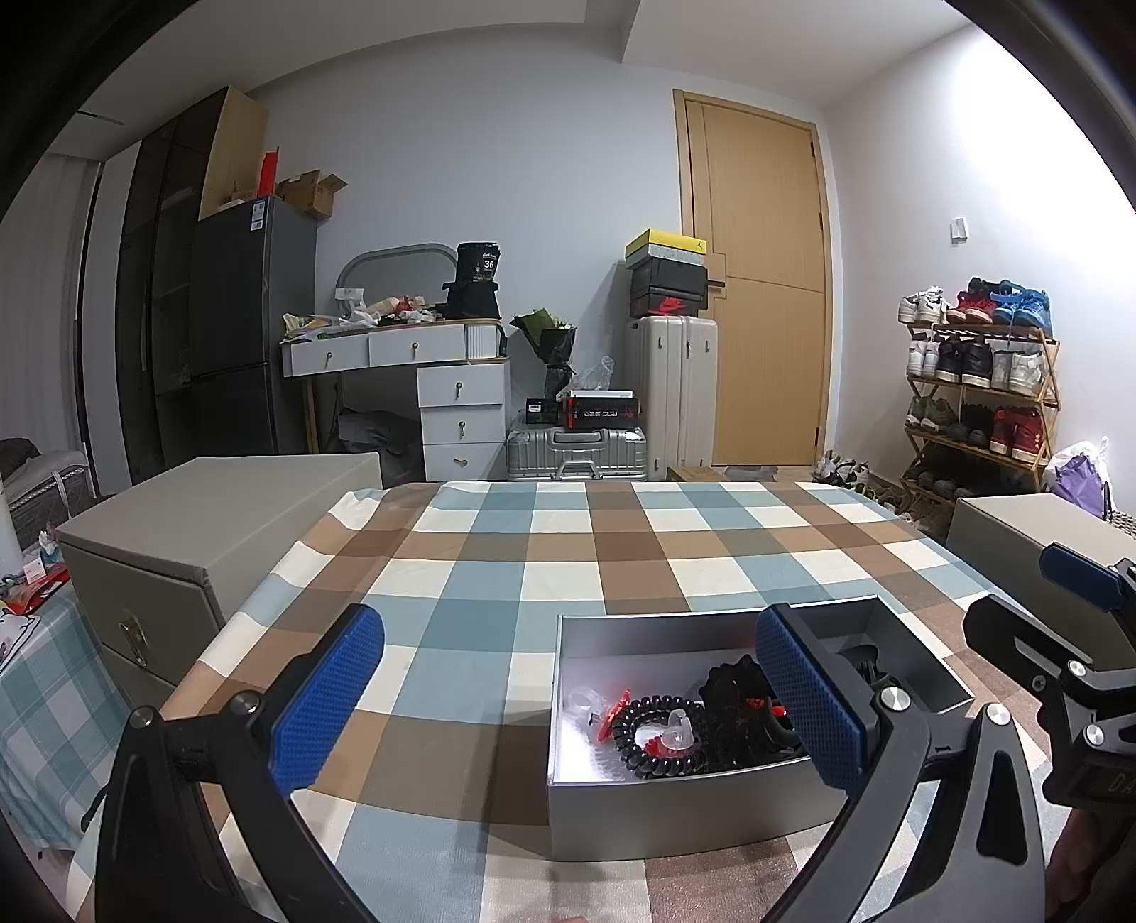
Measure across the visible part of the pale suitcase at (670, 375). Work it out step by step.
Physical size ≈ 57.5 cm
Edges: (670, 317), (670, 466)
Apparent size = 466 − 317 = 149 px
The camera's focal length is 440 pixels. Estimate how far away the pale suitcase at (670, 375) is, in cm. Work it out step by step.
Depth = focal length × physical size / apparent size = 440 × 57.5 / 149 = 169.8 cm
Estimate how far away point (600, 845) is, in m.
0.122
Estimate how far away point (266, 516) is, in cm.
35.2
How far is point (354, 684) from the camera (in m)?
0.078
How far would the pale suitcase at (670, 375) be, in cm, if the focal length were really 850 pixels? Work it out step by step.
Depth = focal length × physical size / apparent size = 850 × 57.5 / 149 = 328.0 cm
